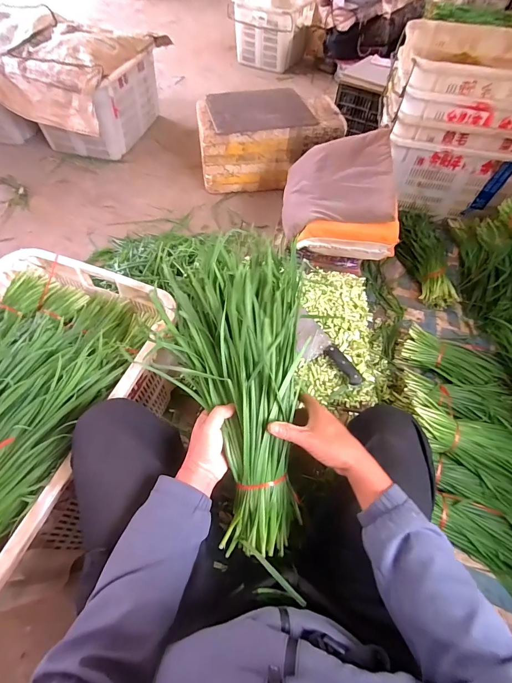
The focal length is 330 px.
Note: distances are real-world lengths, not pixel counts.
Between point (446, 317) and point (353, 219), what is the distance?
53.2 cm

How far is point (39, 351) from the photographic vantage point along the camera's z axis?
2.198 feet

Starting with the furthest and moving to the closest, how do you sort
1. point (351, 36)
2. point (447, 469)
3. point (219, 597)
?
point (351, 36), point (447, 469), point (219, 597)

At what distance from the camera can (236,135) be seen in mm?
1393

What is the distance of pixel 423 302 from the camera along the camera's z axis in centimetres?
126.2

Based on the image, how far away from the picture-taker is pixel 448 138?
1.19m

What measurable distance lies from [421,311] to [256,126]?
1025 mm

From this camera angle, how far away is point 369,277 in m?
1.34

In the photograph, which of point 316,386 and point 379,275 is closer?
point 316,386

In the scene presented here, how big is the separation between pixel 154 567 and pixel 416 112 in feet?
4.78

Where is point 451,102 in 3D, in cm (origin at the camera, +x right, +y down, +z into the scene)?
(65.2, -79.6, 109.7)

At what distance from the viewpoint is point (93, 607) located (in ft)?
1.25

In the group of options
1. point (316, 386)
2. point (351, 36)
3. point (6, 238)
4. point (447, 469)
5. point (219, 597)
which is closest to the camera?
point (219, 597)

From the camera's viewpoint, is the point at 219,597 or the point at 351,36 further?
the point at 351,36

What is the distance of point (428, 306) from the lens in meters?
1.25

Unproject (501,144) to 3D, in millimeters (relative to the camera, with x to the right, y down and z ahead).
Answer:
(866, -692, 1162)

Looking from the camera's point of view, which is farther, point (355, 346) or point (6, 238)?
point (6, 238)

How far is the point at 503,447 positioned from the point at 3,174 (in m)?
2.40

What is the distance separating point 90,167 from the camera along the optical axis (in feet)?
5.72

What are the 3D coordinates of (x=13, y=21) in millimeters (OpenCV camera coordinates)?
(-1304, -1722, 1773)

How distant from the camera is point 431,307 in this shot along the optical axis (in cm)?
124.0

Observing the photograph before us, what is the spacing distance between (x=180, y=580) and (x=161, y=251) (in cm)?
100.0

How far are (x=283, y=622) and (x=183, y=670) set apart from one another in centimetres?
11.8
